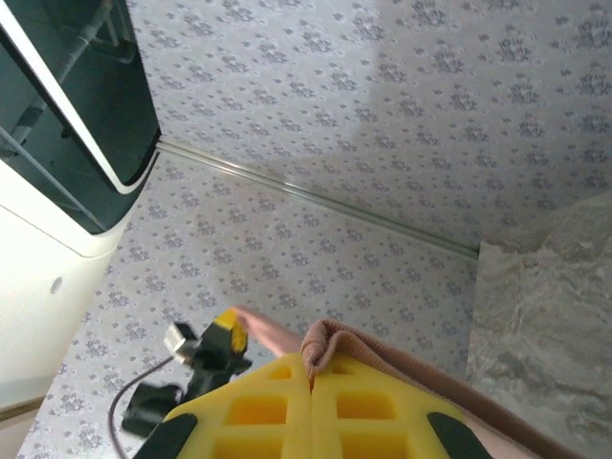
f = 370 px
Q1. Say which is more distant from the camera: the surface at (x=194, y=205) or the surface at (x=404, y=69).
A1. surface at (x=194, y=205)

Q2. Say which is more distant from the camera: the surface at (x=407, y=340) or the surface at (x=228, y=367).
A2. surface at (x=407, y=340)

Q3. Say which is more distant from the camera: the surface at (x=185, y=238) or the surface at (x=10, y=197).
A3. surface at (x=10, y=197)

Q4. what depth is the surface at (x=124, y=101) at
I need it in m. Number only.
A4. 3.528

